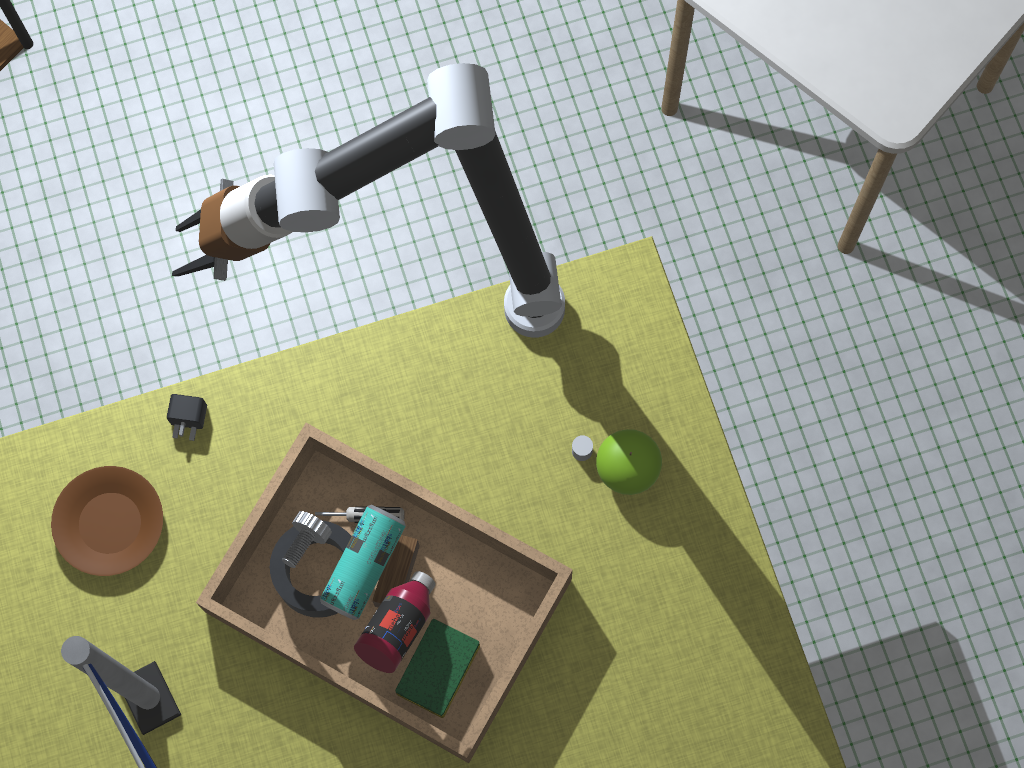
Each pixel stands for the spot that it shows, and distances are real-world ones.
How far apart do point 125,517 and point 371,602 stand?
333mm

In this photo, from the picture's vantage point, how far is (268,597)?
246.6 cm

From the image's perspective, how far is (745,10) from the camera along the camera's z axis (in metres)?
2.880

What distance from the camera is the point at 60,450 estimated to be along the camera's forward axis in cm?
252.5

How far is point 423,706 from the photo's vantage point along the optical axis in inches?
94.37

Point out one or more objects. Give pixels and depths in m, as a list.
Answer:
- cap (582, 448): 2.488 m
- plug (186, 414): 2.498 m

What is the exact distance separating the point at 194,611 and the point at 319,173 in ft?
2.479

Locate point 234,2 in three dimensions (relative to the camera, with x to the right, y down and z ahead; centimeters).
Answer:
(-48.0, -66.0, 340.1)

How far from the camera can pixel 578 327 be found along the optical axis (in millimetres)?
2562

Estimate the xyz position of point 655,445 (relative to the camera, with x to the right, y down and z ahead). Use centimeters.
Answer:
(17.9, 7.7, 245.9)

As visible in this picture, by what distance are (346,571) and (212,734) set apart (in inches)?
10.72

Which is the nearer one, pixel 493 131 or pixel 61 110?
pixel 493 131

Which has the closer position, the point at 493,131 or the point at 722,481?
the point at 493,131

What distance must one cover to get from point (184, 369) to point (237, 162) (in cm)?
37.1

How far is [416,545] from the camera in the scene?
96.30 inches

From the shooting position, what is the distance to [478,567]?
2473 mm

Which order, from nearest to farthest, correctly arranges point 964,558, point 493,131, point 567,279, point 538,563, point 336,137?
point 493,131, point 538,563, point 567,279, point 964,558, point 336,137

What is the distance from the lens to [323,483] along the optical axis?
2506 mm
